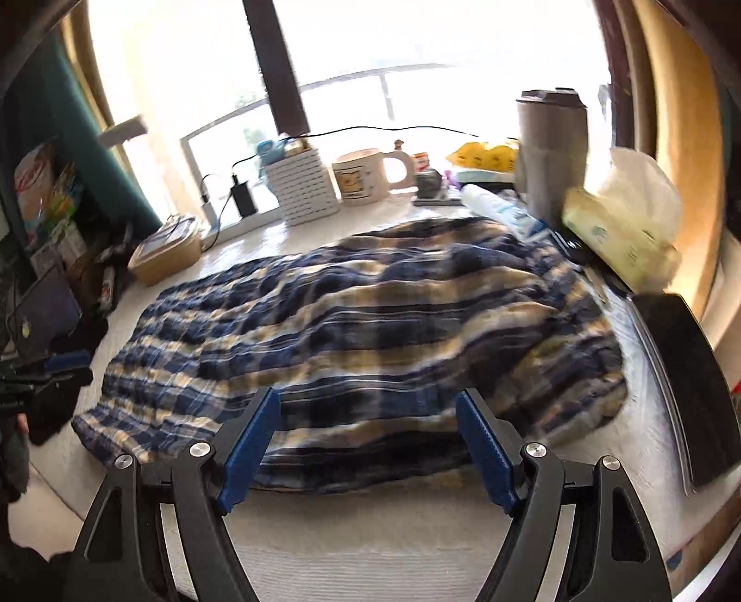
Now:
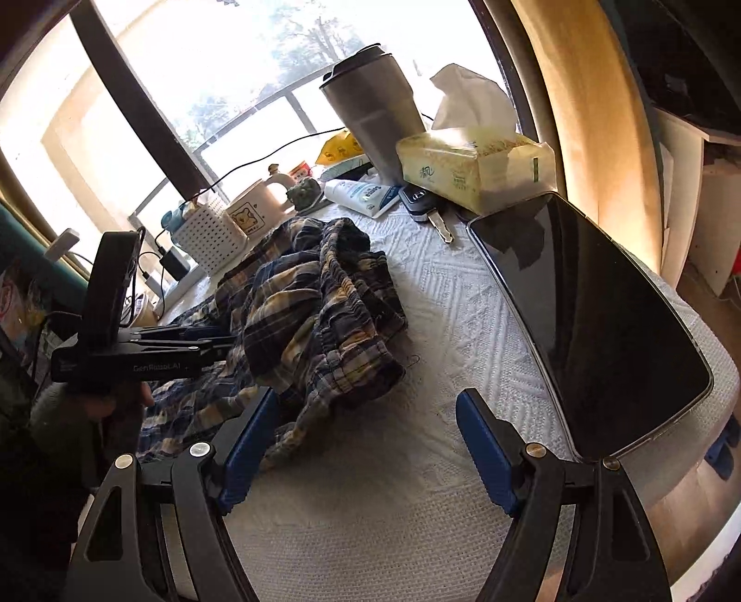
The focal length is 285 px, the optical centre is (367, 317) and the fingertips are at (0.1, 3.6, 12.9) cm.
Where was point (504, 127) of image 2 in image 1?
[668, 228]
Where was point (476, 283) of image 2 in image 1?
[626, 346]
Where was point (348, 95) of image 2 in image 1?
[545, 124]
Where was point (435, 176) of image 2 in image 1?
[608, 241]
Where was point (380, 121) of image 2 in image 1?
[560, 162]
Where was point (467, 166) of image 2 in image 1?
[644, 251]
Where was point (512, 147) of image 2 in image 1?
[668, 248]
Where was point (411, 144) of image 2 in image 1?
[589, 199]
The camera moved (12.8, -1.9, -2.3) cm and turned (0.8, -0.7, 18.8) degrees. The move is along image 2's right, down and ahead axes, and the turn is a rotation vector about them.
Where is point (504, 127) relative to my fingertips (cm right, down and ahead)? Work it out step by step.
In image 1: (668, 228)
Lens distortion: too large to triangulate
Depth by eye ≈ 15.3 cm
Right of the camera ≈ 9.8 cm
Down from the camera ≈ -13.7 cm
Offset = (right, down, depth) - fingertips = (9.8, -13.7, 15.3) - (0.1, 3.6, 12.9) = (9.7, -17.3, 2.4) cm
Between the fingers? no
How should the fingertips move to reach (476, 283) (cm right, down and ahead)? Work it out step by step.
In image 1: (626, 346)
Lens distortion: too large to triangulate
Depth by eye ≈ 17.1 cm
Right of the camera ≈ 6.9 cm
Down from the camera ≈ -2.2 cm
Offset = (right, down, depth) - fingertips = (6.9, -2.2, 17.1) - (0.1, 3.6, 12.9) = (6.8, -5.8, 4.2) cm
Between the fingers? no
